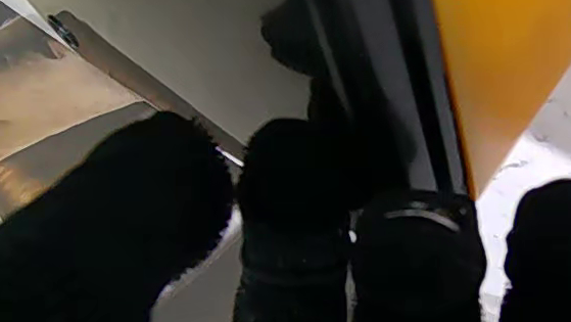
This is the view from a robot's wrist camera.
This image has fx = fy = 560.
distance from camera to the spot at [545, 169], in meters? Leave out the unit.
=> 0.185
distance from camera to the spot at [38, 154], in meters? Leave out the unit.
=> 0.617
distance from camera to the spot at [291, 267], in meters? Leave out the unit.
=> 0.098
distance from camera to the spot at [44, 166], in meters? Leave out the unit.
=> 0.606
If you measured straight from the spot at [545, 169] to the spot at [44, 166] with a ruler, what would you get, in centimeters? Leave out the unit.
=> 52.9
